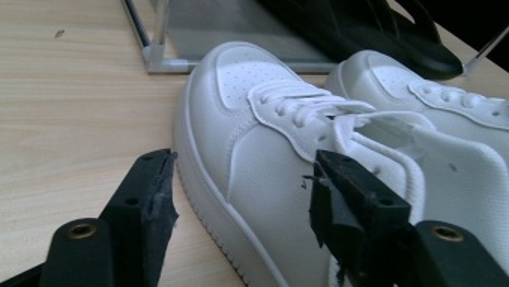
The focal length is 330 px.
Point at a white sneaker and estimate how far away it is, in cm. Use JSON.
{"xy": [257, 117], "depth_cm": 17.6}
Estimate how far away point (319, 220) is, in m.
0.096
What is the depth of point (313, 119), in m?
0.156
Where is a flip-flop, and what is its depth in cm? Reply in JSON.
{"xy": [337, 11], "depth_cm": 40.8}
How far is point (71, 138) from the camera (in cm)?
21.8
